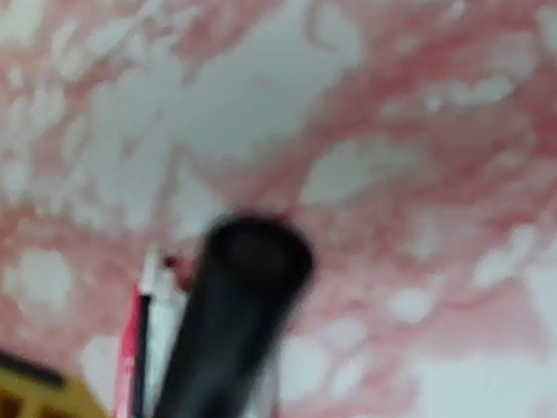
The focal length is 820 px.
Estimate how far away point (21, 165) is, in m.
0.59
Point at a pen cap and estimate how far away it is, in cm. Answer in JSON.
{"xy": [257, 265], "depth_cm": 9.6}
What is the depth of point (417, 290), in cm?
28.9
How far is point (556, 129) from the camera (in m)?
0.26
